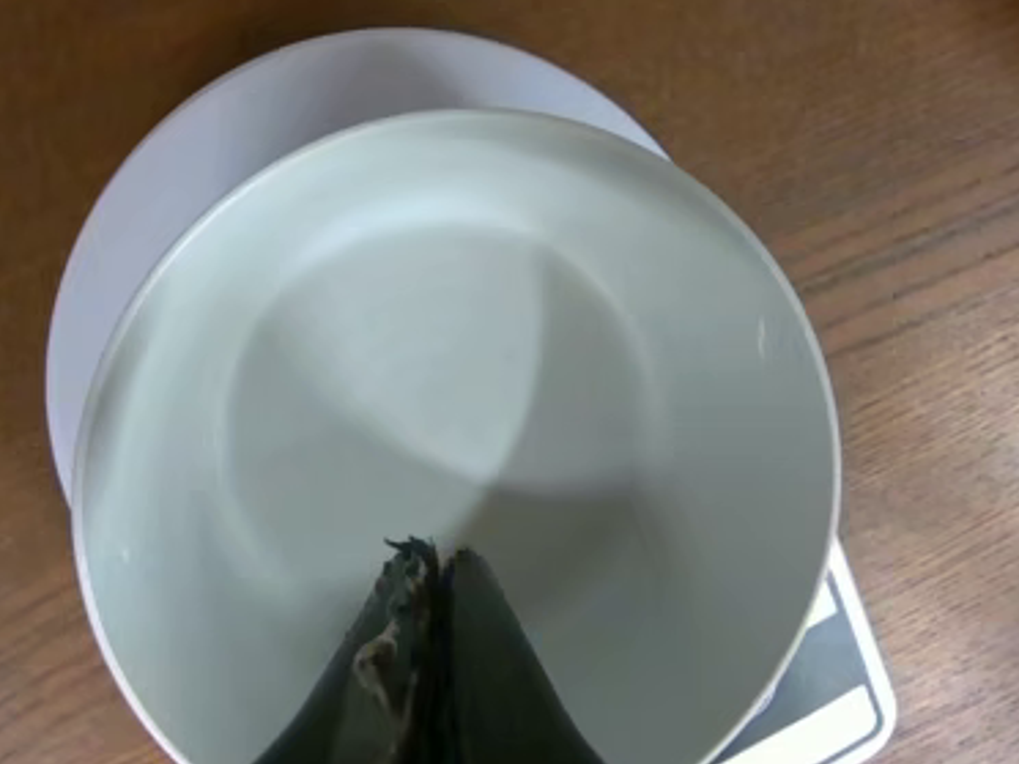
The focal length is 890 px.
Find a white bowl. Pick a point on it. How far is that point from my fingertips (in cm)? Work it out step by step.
Where the fingertips would meet: at (447, 599), depth ≈ 9.5 cm
White bowl: at (464, 346), depth ≈ 18.2 cm
Ahead = object depth − fingertip depth = 18.2 − 9.5 = 8.7 cm
Right of the fingertips ≈ 0.3 cm
Down from the fingertips ≈ -2.1 cm
Total distance = √(ahead² + right² + down²) = √(8.7² + 0.3² + (-2.1)²) = 9.0 cm
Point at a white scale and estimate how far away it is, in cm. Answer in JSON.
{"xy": [335, 80], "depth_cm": 17.7}
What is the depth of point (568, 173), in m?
0.156
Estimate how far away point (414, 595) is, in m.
0.080
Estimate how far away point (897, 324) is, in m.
0.238
